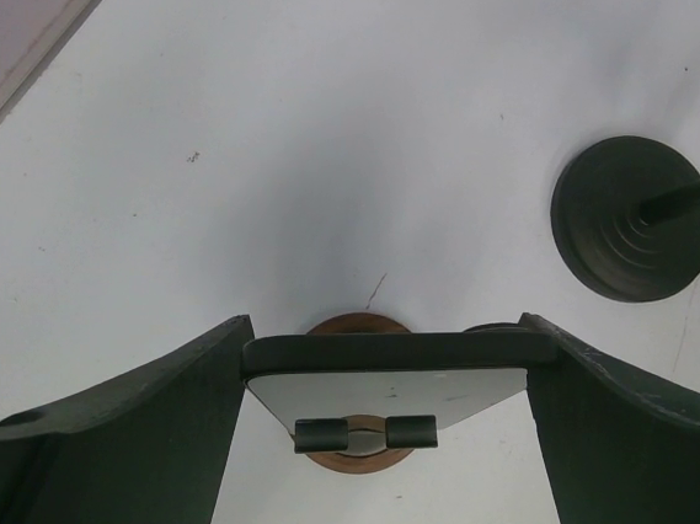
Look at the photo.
**Question:** The gripper tips — how far from the phone at (385, 385)?
**Answer:** 3.7 centimetres

